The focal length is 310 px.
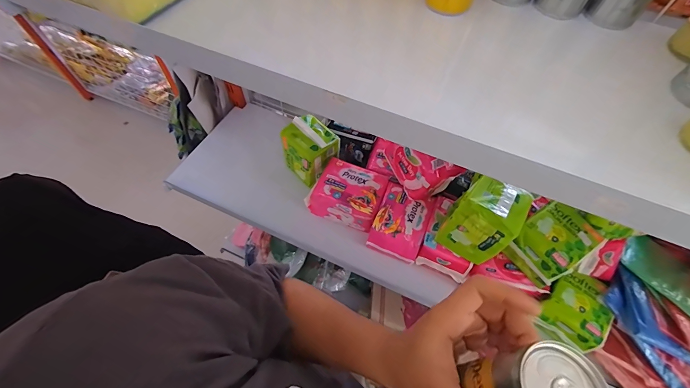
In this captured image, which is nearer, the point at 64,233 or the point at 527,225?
the point at 527,225

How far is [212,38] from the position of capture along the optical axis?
366 mm

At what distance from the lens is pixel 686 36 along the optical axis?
303 millimetres

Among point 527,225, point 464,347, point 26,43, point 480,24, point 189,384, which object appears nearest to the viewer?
point 189,384

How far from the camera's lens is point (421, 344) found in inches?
9.35

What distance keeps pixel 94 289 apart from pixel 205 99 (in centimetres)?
62.5

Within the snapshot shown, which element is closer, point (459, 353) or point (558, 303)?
point (459, 353)

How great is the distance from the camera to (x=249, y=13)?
1.279 ft

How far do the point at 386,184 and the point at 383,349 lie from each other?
1.197 feet

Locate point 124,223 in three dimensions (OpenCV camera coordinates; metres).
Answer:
(-0.622, 0.084, 0.874)

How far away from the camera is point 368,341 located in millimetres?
285

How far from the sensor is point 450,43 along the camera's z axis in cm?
42.3

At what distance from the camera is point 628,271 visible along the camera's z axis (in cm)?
50.2

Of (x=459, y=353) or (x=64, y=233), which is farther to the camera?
(x=64, y=233)

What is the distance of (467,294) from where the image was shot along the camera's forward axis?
0.23 m

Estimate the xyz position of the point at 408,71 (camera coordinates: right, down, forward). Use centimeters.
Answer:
(9.7, -18.6, 47.0)

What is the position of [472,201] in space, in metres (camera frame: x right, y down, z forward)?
(0.186, 0.011, 0.448)

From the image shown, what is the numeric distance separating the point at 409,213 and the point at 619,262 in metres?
0.35

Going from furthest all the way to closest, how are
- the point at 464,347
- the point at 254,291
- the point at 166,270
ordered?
the point at 254,291
the point at 464,347
the point at 166,270

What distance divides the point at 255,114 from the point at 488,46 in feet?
1.92

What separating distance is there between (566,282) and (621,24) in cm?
37.5

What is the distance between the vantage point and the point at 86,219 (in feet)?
2.64

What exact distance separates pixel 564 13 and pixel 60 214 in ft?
3.48
